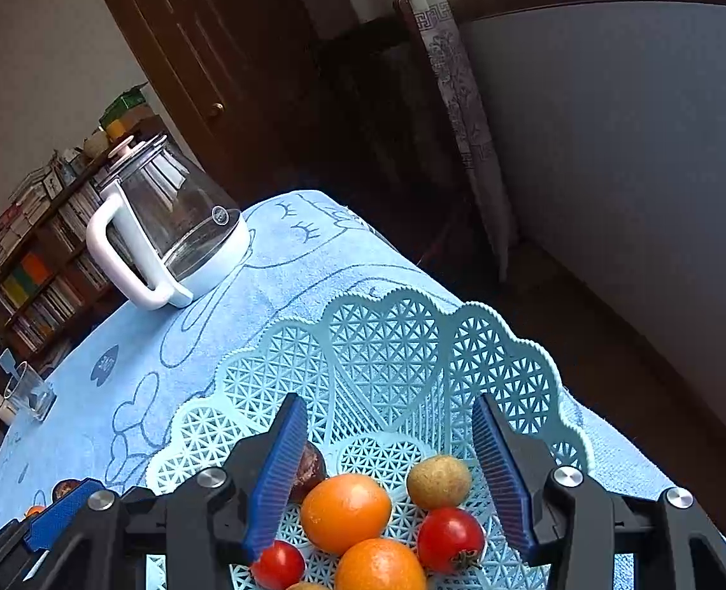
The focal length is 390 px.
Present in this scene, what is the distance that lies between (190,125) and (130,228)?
1.553 m

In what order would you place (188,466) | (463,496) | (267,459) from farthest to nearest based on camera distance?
(188,466) → (463,496) → (267,459)

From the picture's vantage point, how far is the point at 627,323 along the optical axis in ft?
2.591

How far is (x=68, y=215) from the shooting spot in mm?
1519

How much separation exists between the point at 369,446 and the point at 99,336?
539mm

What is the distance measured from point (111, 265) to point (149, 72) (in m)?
1.665

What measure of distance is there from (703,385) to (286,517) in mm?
816

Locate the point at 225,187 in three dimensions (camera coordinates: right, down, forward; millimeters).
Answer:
(-683, -534, 1807)

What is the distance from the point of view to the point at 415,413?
0.198 m

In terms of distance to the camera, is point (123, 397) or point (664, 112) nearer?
point (123, 397)

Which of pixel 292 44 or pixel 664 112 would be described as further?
pixel 292 44

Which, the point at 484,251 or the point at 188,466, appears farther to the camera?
the point at 484,251

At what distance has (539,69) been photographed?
24.97 inches

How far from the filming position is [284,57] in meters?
1.541

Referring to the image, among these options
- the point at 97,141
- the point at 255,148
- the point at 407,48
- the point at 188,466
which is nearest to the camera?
the point at 188,466

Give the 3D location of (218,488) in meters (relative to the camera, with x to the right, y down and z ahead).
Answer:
(-0.031, 0.041, 0.072)

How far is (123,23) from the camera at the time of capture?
49.42 inches

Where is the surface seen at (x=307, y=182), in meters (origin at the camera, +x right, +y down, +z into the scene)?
(-0.277, -0.557, 1.878)

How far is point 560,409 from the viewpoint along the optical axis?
12.1 cm

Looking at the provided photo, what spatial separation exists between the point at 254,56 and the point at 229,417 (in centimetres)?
179.5

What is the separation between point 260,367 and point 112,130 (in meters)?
1.713

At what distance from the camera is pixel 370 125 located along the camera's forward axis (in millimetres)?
1228

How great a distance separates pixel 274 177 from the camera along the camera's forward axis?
72.21 inches
